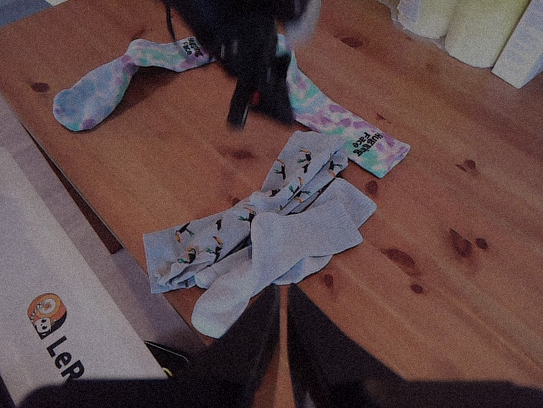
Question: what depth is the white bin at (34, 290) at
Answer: 44.8 cm

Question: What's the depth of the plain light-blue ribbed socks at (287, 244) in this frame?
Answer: 47.6 cm

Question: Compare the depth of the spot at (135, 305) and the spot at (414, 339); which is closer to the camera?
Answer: the spot at (414, 339)

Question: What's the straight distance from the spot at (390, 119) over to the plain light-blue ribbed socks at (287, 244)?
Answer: 28.1 cm

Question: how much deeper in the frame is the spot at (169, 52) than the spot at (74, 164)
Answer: 11.7 cm

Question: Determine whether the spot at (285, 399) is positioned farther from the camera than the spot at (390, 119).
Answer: no

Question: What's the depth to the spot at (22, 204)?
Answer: 51.4 cm

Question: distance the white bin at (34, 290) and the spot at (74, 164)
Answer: 19.4 cm

